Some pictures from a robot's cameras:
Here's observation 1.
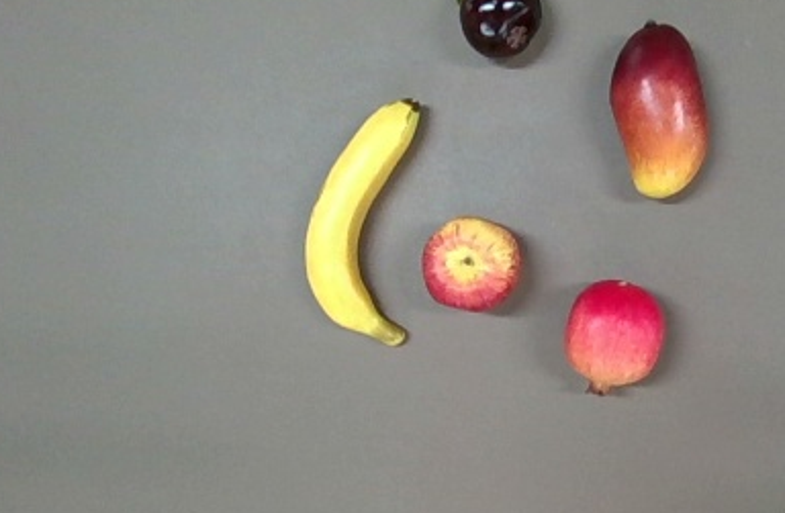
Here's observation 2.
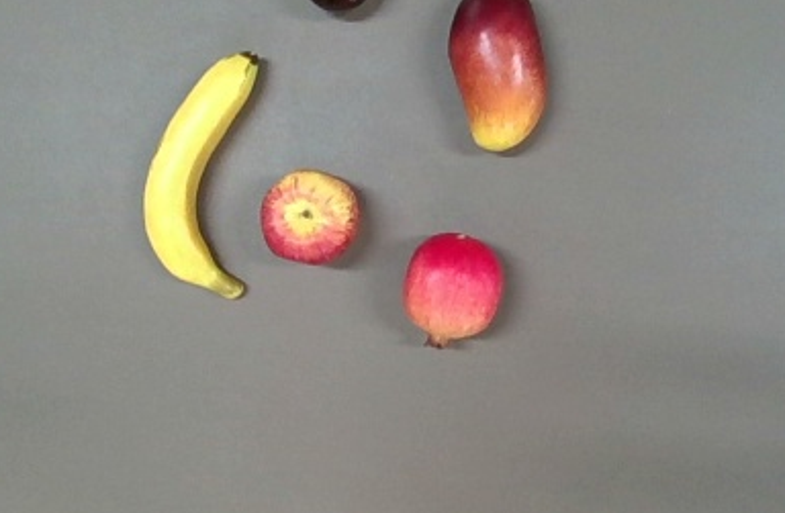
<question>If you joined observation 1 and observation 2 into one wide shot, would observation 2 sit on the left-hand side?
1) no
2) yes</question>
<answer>1</answer>
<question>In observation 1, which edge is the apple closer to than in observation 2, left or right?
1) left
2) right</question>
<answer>2</answer>
